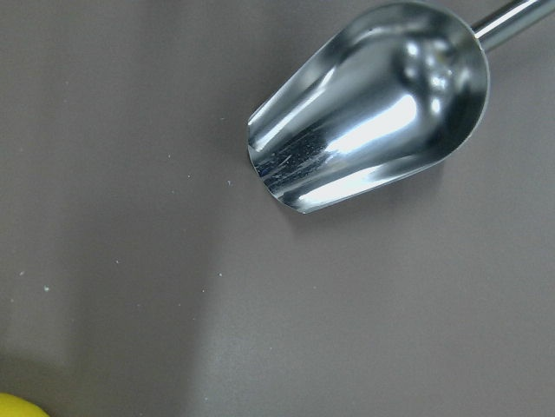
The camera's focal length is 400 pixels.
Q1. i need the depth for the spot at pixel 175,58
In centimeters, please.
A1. 26.8 cm

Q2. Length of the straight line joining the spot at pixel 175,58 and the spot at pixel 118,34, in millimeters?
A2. 41 mm

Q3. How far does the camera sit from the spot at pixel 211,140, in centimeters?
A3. 27.1 cm

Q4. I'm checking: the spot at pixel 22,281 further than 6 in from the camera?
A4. Yes

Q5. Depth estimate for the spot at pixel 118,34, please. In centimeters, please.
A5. 26.7 cm

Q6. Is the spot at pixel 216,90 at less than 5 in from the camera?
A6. No

